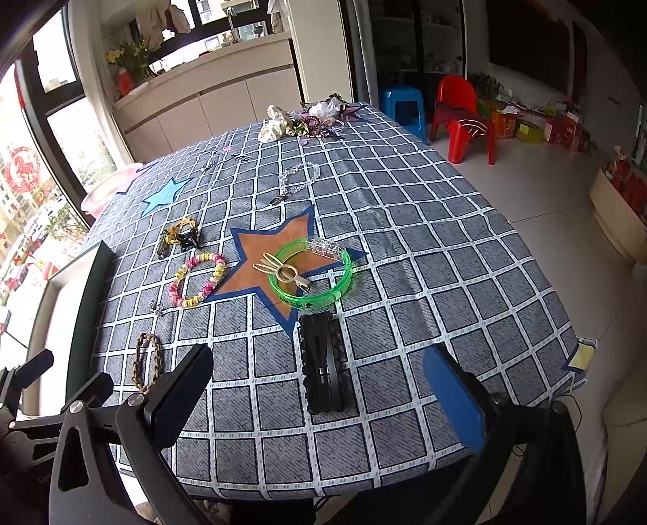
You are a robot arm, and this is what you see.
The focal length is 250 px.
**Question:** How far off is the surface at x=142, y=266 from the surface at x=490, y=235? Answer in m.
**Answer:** 0.441

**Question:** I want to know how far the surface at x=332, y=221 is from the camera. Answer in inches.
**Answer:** 10.5

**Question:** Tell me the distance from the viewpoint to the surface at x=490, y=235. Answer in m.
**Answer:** 0.229

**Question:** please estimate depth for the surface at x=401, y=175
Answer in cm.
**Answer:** 32.1

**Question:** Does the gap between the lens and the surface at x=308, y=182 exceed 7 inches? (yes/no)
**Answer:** yes

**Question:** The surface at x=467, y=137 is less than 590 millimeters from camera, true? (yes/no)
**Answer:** no

